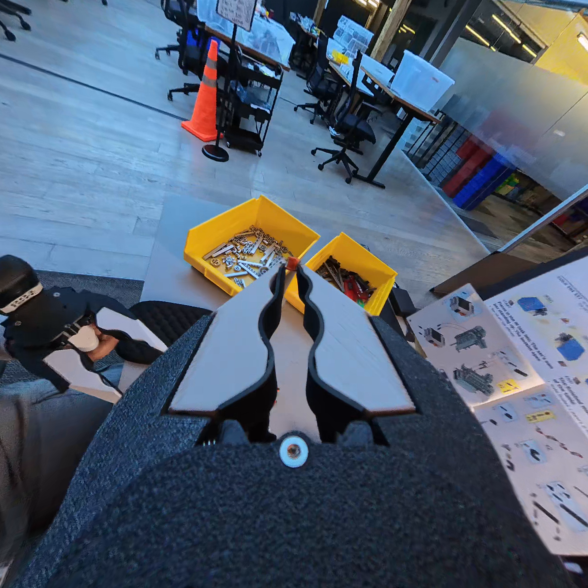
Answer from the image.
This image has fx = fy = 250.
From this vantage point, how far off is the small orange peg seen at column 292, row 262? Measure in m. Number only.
0.144
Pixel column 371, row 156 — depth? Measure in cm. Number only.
432.0
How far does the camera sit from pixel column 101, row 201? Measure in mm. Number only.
1494
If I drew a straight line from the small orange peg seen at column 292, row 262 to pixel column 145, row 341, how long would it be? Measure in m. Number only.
0.252
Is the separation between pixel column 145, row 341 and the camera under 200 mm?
nope
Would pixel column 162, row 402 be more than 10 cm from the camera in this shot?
nope
